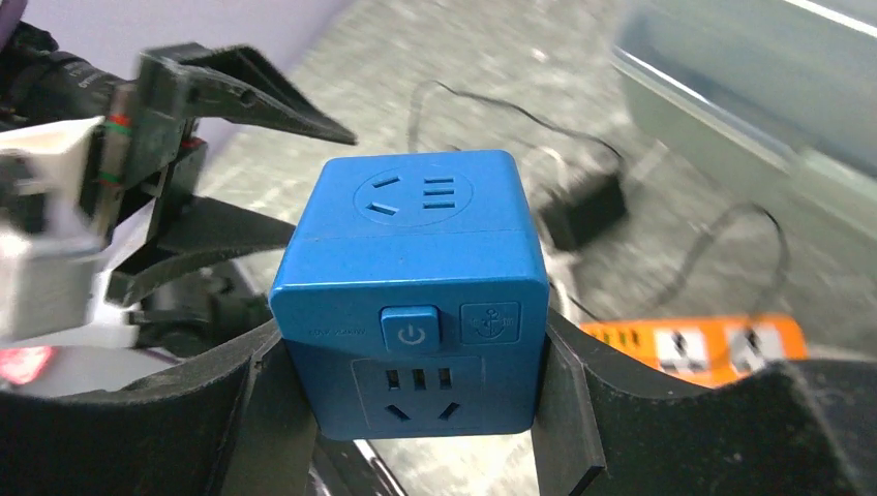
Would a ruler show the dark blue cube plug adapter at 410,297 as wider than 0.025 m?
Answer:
yes
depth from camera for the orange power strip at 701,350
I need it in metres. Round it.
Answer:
0.34
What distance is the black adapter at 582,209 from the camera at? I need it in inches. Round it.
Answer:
15
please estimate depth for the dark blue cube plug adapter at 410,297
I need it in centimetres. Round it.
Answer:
10
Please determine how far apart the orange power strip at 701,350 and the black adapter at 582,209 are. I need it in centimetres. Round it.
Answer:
14
